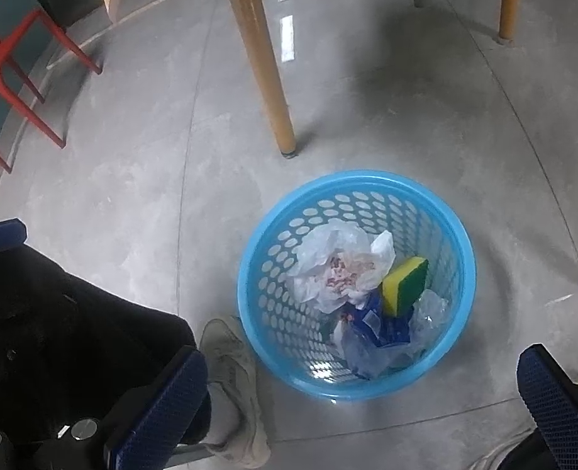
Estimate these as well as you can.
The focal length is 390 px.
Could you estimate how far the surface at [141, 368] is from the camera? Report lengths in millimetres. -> 405 millimetres.
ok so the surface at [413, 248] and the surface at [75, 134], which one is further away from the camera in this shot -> The surface at [75, 134].
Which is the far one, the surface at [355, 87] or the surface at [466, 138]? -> The surface at [355, 87].
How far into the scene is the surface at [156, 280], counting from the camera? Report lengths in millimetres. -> 820 millimetres.
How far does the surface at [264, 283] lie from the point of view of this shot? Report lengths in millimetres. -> 485 millimetres.
